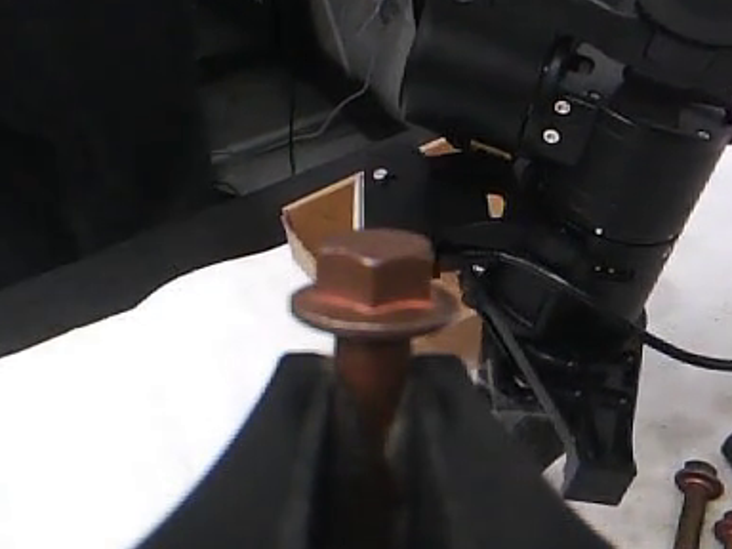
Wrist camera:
Along the camera's viewing axis, the upright bolt at [372, 288] is 10.2 cm out.
Along the camera's viewing axis, pixel [523, 58] is 29.5 cm out.
Along the camera's viewing axis, pixel [572, 525] is 8.2 cm out.
Along the camera's viewing axis, pixel [241, 340] is 56.0 cm out.
